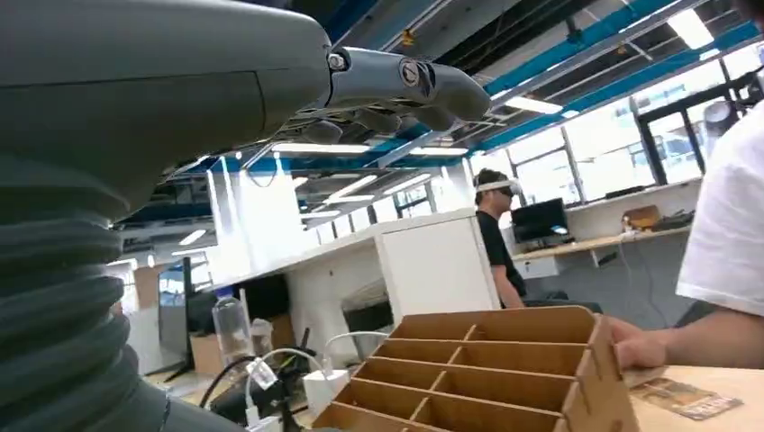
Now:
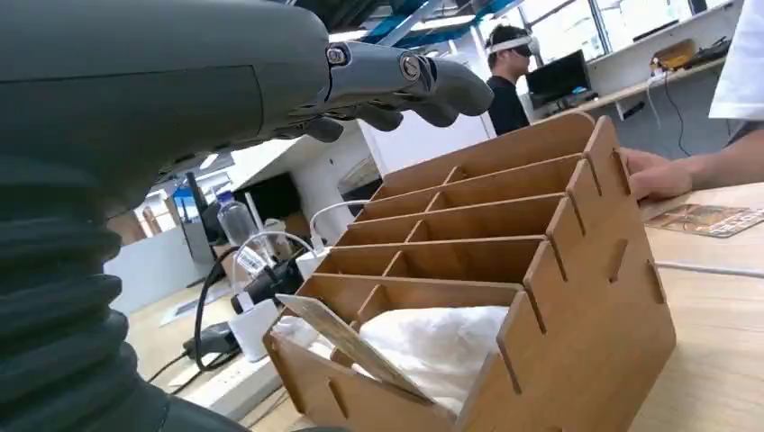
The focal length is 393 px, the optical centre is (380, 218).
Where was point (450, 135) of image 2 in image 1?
[454, 277]
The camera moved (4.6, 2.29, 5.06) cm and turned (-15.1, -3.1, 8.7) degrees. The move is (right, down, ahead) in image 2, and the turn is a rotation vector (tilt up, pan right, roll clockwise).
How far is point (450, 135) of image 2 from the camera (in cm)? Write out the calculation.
Same point in image 1: (454, 277)
Lens distortion: small
Corrected for the turn = (454, 277) rotated by (15.1, 3.1, -8.7) degrees = (477, 160)
Disparity in x = 477 − 450 = 27 px
Pixels from centre = 477 − 380 = 97 px
Depth = (focal length × move right − pixels from centre × move ahead) / disparity = (393 × 4.6 − 97 × 5.06) / 27 = (1807.8 − 490.82) / 27 = 1316.98 / 27 = 48.8 cm
